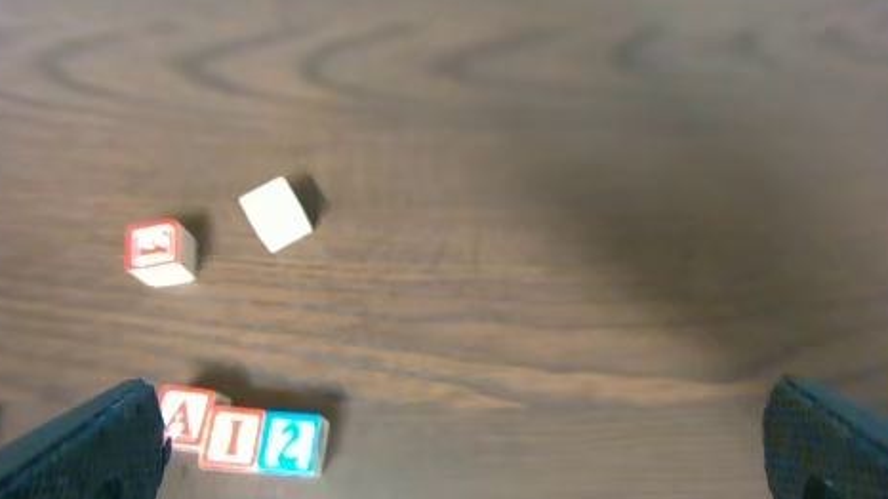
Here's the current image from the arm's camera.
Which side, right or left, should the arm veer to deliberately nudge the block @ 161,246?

Left

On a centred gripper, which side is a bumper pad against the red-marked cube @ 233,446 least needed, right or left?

Right

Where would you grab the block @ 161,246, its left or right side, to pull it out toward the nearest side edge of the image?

Left

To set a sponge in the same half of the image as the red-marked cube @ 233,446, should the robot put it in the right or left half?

Left

